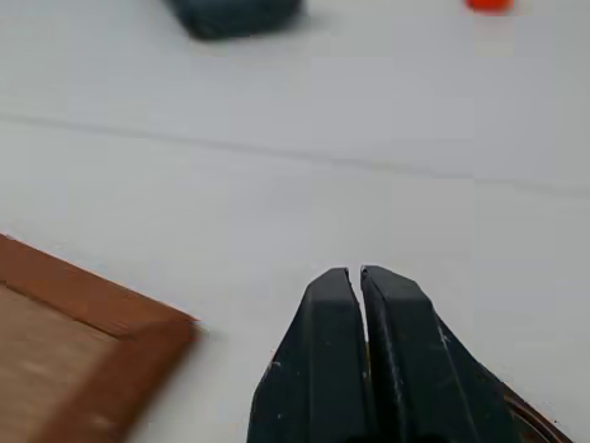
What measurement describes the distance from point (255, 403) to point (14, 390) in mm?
121

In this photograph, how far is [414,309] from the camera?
7.4cm

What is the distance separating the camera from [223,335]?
0.182m

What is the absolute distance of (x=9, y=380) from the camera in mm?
156

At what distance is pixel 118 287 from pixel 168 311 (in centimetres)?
2.3

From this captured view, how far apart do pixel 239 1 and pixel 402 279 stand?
32.2 cm

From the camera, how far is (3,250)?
19.8 centimetres

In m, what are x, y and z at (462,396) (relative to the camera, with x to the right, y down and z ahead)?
(0.021, 0.022, 0.061)

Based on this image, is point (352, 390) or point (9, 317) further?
point (9, 317)

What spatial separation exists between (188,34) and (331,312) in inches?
13.54

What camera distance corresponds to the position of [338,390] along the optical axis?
0.061 meters

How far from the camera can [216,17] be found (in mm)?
351

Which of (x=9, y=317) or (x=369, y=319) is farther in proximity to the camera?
(x=9, y=317)

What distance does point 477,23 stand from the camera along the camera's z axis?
0.407m

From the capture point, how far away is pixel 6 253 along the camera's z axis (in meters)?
0.197

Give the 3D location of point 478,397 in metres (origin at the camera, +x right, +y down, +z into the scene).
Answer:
(0.023, 0.022, 0.061)

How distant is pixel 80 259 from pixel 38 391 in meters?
0.068

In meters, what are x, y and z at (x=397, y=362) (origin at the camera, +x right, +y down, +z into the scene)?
(0.014, 0.019, 0.066)

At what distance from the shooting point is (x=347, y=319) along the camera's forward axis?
0.072 metres
